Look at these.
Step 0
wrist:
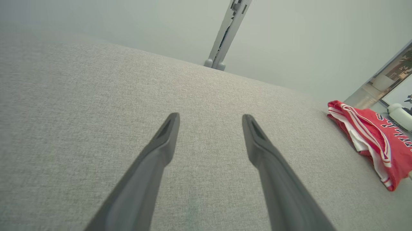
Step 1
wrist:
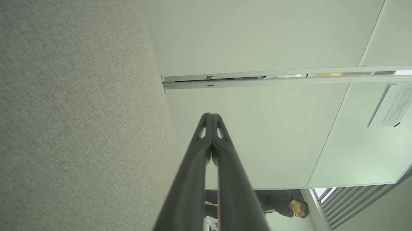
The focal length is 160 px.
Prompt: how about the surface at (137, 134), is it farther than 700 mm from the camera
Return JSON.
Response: {"answer": false}

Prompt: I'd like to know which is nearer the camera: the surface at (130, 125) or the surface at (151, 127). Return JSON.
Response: {"answer": "surface at (130, 125)"}

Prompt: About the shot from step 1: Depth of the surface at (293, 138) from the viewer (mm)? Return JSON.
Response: {"answer_mm": 936}

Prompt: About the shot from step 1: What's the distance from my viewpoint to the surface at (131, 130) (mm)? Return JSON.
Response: {"answer_mm": 268}

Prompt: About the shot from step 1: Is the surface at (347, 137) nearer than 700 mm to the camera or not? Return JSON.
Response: {"answer": false}

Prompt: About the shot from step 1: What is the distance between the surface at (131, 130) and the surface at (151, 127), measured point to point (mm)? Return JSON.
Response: {"answer_mm": 82}

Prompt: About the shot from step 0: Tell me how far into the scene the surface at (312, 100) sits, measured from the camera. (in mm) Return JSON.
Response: {"answer_mm": 478}

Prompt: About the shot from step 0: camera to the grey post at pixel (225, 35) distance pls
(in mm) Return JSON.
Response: {"answer_mm": 699}

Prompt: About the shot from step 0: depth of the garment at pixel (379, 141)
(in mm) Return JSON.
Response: {"answer_mm": 326}

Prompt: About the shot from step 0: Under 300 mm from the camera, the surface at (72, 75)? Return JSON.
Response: {"answer": true}

